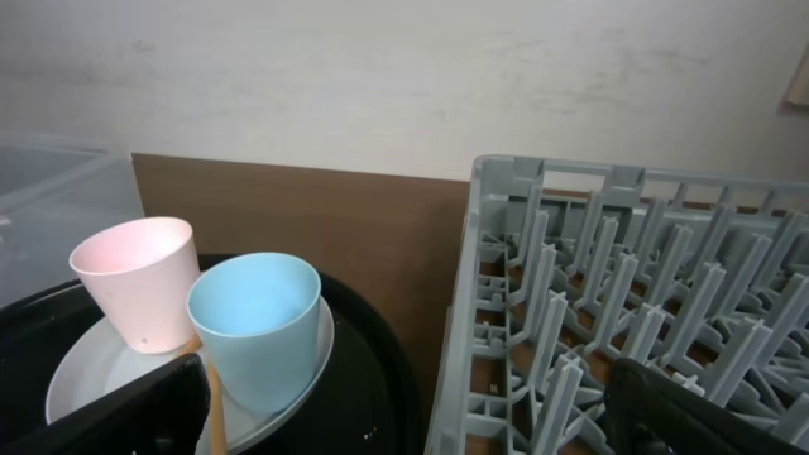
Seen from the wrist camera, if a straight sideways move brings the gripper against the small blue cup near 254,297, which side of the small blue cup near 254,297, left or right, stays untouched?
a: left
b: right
a
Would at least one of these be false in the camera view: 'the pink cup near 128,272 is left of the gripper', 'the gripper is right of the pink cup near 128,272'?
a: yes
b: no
b
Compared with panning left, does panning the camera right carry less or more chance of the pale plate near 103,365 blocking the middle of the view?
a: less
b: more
a
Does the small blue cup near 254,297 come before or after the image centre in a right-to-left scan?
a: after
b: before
a
